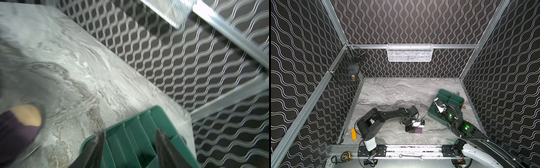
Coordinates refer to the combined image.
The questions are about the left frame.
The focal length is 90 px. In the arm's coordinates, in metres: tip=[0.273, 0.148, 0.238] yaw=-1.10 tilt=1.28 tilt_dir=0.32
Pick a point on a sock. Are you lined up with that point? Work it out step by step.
Sock: at (20, 125)
Going straight down, the gripper lands at: (88, 163)
Error right in the image ≈ -0.172 m
Error up in the image ≈ 0.059 m
Image right, in the arm's axes = (cos(yaw), sin(yaw)) = (cos(-1.10), sin(-1.10)) = (0.454, -0.891)
Image up, in the arm's axes = (-sin(yaw), cos(yaw)) = (0.891, 0.454)
Move = error right · image right + error up · image up = -0.172 · (0.454, -0.891) + 0.059 · (0.891, 0.454) = (-0.026, 0.180) m
Goal = tip + move = (0.273, 0.148) + (-0.026, 0.180) = (0.247, 0.328) m
Length of the move = √((-0.026)² + 0.180²) = 0.182 m
Lined up (within 0.02 m)? 0.182 ≥ 0.02, so no
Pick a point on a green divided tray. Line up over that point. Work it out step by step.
Green divided tray: at (139, 127)
Going straight down, the gripper lands at: (88, 163)
Error right in the image ≈ 0.123 m
Error up in the image ≈ 0.081 m
Image right, in the arm's axes = (cos(yaw), sin(yaw)) = (cos(-1.10), sin(-1.10)) = (0.454, -0.891)
Image up, in the arm's axes = (-sin(yaw), cos(yaw)) = (0.891, 0.454)
Move = error right · image right + error up · image up = 0.123 · (0.454, -0.891) + 0.081 · (0.891, 0.454) = (0.128, -0.073) m
Goal = tip + move = (0.273, 0.148) + (0.128, -0.073) = (0.401, 0.075) m
Length of the move = √(0.128² + (-0.073)²) = 0.147 m
Lined up to begin with (within 0.02 m)? 0.147 ≥ 0.02, so no
